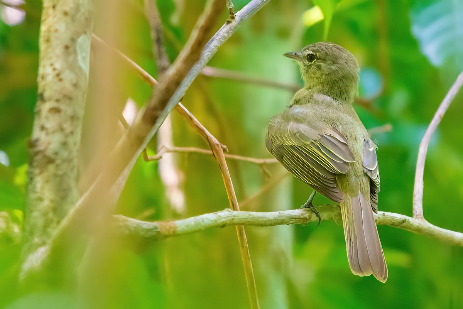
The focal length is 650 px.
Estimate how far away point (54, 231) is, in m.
0.200
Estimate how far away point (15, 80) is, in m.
0.324
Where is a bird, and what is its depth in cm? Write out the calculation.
Pixel: (333, 149)
Edges: (304, 48), (367, 275)
Size in pixels = √((367 - 304)² + (275 - 48)²) = 236 px
Actual size ≈ 12.8 cm
Depth = focal length × actual size / size in pixels = 650 × 12.8 / 236 = 35.3 cm
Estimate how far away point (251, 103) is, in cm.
39.9
